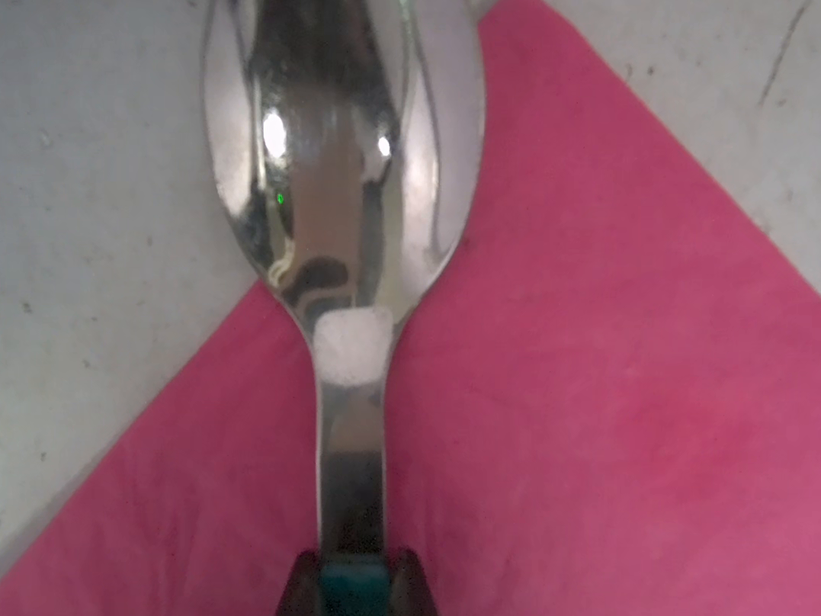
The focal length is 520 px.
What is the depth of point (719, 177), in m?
0.092
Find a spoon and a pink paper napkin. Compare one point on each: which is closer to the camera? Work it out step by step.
Spoon: pixel (344, 70), depth ≈ 7.3 cm
Pink paper napkin: pixel (726, 562), depth ≈ 9.7 cm
Compare the depths: 7.3 < 9.7
Closer to the camera: spoon
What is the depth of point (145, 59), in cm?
8.9
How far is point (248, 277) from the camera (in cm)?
9.3
